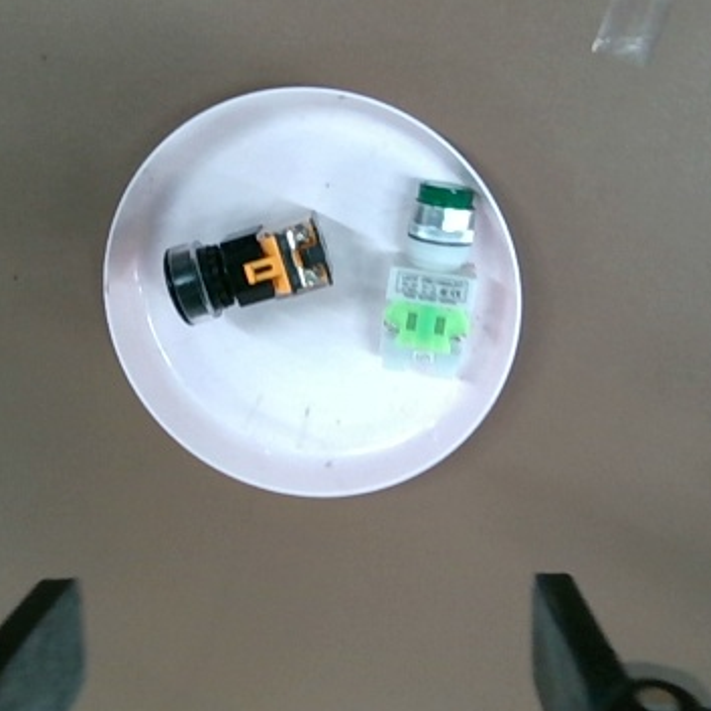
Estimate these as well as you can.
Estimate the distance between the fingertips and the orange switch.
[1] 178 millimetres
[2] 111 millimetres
1
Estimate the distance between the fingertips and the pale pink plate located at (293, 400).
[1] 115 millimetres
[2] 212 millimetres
2
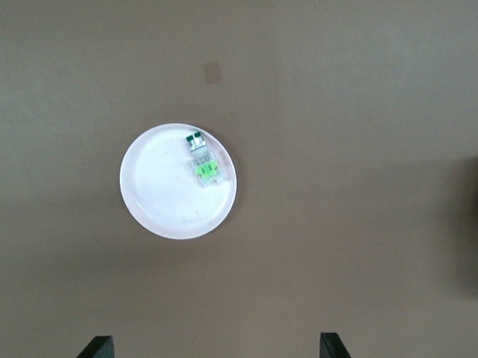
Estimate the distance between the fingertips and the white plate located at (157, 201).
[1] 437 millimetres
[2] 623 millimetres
1
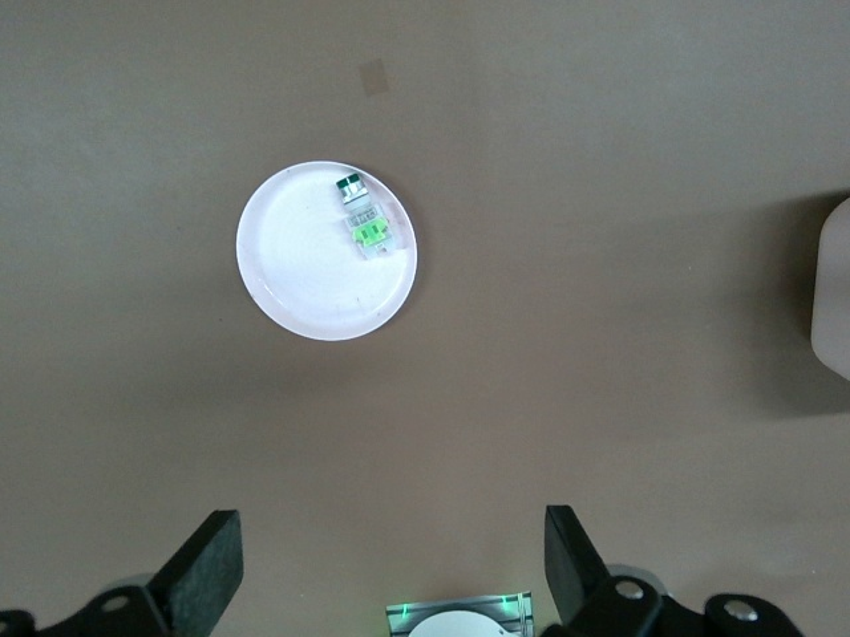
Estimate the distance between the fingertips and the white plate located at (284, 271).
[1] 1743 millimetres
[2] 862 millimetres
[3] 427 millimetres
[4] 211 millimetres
3
